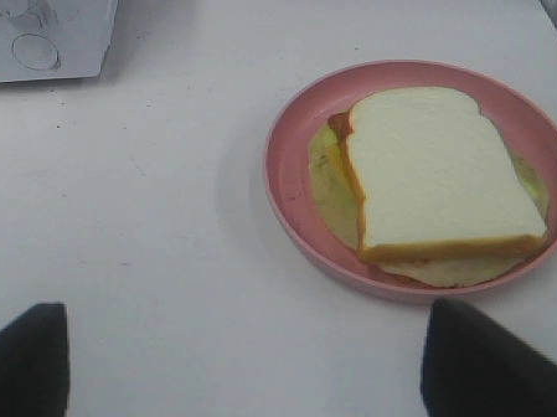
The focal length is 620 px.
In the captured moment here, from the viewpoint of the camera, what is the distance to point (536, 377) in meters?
0.091

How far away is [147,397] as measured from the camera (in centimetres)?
35.8

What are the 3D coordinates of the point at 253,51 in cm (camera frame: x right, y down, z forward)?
(-2.2, -14.2, 55.3)

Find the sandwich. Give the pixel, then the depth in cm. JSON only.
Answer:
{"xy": [438, 179], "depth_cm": 39.4}

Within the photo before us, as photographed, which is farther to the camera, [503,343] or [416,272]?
[416,272]

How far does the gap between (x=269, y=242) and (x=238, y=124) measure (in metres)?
0.119

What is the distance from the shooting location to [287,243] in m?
0.423

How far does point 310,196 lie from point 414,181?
7.6cm

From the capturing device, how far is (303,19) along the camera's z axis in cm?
58.2

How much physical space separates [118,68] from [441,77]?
0.904ft

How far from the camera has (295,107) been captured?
465 millimetres

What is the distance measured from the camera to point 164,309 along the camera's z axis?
39.4cm

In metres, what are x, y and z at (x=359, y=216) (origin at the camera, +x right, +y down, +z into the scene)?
(0.049, 0.005, 0.385)

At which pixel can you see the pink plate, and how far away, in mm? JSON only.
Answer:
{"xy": [289, 189], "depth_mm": 438}

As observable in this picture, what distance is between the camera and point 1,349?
0.094 meters

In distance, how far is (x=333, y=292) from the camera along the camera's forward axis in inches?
15.71

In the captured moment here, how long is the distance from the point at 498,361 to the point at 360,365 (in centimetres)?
28.2

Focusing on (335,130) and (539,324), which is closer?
(539,324)

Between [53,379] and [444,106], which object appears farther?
[444,106]
